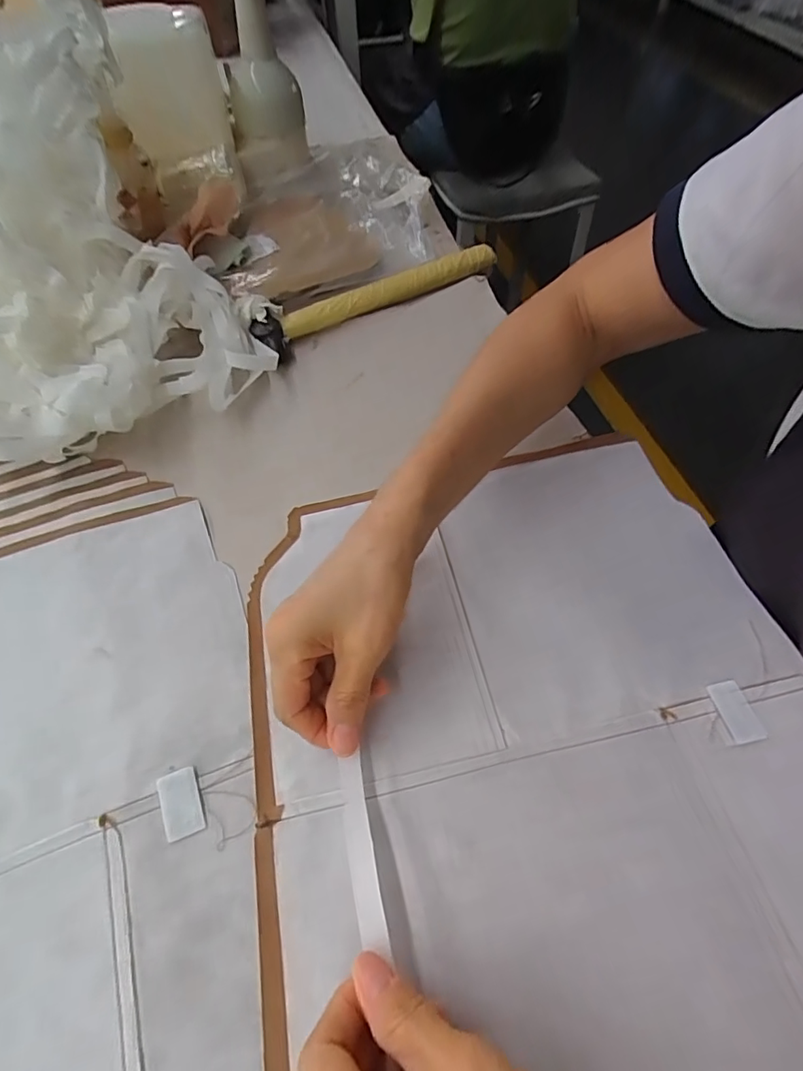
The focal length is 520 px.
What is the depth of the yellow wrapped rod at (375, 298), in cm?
51.7
